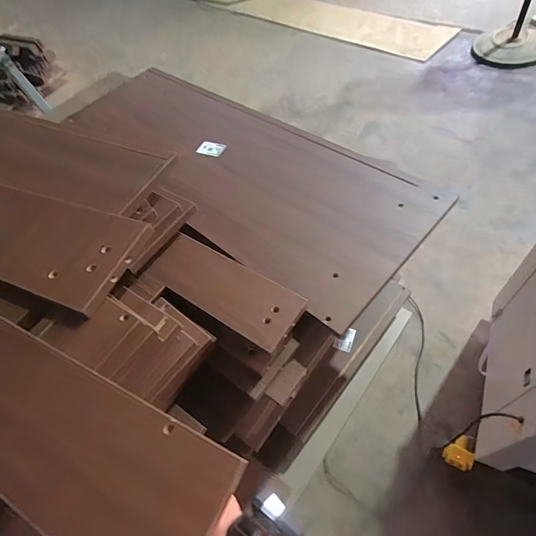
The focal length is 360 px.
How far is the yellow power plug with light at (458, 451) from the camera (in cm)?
109.5
